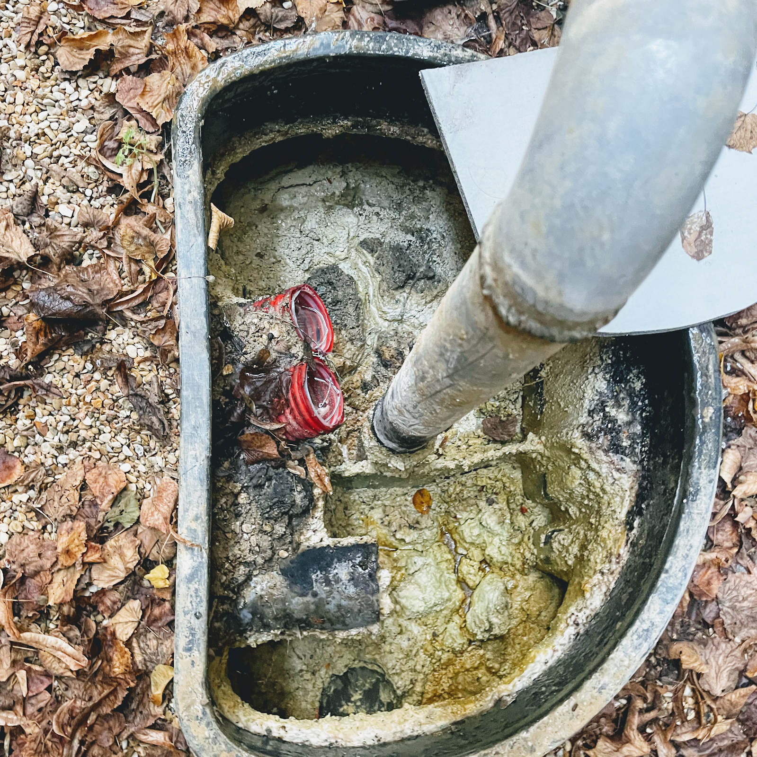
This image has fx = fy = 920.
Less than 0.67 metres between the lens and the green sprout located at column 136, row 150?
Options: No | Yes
No

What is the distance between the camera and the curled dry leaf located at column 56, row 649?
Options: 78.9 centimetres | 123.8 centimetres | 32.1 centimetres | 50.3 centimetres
78.9 centimetres

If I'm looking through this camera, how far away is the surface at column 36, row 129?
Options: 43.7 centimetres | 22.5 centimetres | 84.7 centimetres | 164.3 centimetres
84.7 centimetres

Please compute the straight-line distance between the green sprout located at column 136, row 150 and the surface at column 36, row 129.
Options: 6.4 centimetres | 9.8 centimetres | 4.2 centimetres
9.8 centimetres

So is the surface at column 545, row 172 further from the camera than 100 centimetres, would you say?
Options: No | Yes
No

